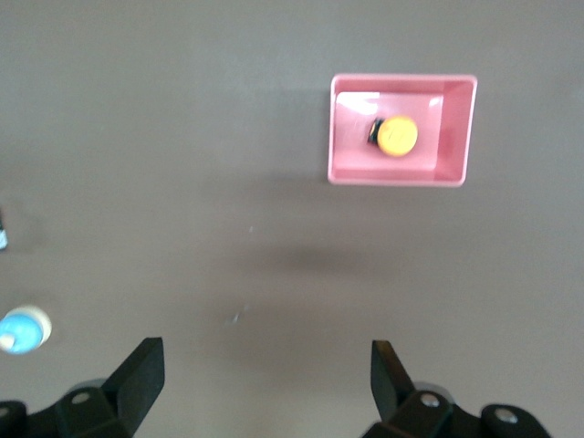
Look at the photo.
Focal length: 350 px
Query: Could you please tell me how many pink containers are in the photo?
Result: There is one pink container.
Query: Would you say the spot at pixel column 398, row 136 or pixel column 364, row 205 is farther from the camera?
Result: Pixel column 364, row 205
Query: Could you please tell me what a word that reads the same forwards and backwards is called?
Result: A palindrome
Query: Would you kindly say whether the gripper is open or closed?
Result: The gripper is open, with its two black fingers spread well apart.
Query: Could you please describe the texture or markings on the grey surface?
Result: The grey surface looks smooth and slightly shiny, with a few small pale marks near the middle.
